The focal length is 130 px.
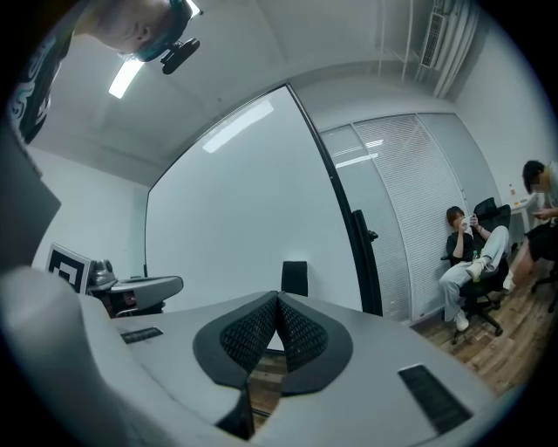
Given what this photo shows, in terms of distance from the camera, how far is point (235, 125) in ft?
1.440

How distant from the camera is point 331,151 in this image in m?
1.356

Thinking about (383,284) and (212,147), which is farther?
(383,284)

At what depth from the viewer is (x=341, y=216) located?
26.1 centimetres

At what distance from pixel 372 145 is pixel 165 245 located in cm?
203.0

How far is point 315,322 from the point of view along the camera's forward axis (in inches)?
2.38

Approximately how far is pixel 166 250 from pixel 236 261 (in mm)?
465

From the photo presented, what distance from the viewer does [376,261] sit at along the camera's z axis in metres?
1.049

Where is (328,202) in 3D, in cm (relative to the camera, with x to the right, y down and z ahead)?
(10.5, -4.1, 27.5)

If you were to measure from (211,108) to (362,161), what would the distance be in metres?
2.356

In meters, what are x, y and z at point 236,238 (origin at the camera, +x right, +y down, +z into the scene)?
(-0.120, 0.047, 0.355)

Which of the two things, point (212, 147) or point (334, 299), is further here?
point (212, 147)

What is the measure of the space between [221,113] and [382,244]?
290.4cm

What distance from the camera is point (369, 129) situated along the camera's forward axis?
123.2 cm

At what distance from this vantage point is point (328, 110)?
1438 mm

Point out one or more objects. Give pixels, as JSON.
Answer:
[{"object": "eraser", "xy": [296, 278]}]

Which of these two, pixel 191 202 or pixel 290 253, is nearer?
pixel 290 253

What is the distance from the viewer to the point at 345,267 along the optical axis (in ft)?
0.801
